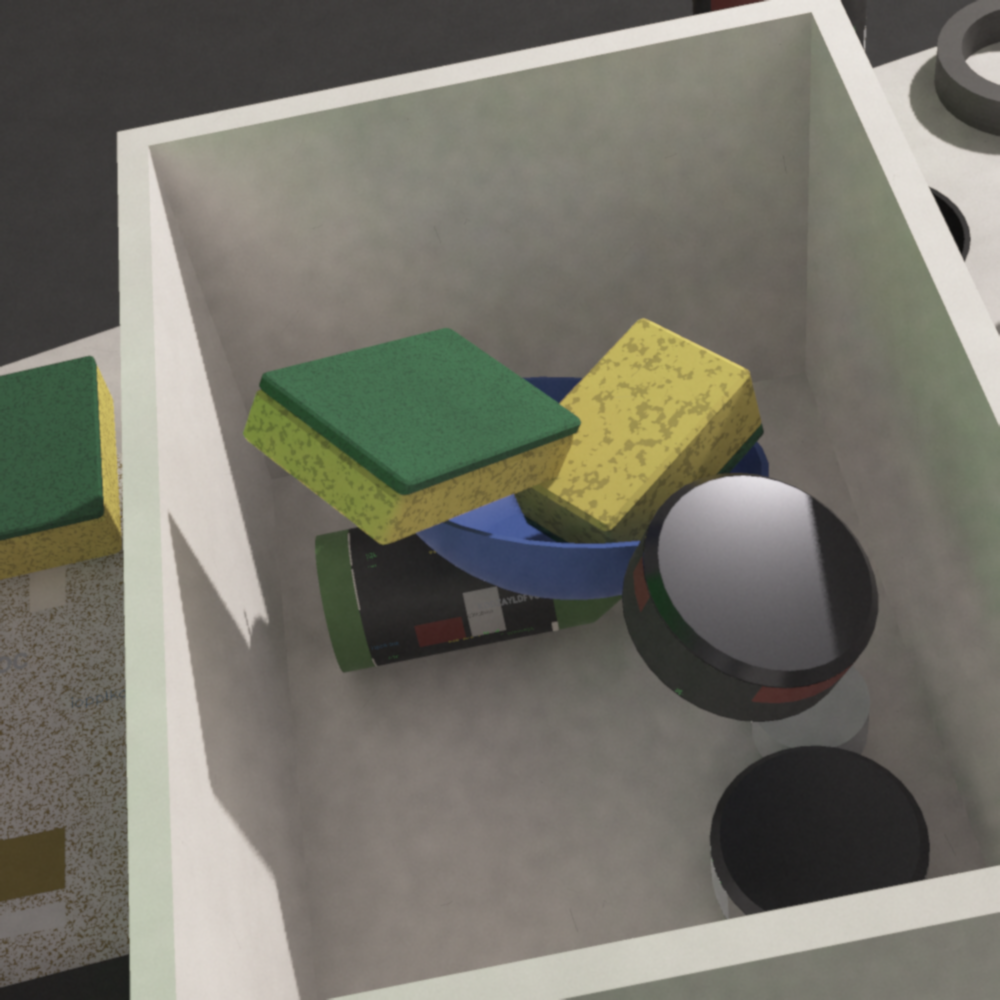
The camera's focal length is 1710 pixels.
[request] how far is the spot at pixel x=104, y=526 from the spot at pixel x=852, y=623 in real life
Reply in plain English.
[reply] It's about 0.401 m.
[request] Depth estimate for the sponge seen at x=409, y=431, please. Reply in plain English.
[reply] 0.580 m, roughly.
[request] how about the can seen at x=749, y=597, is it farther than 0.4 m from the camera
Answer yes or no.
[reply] Yes.
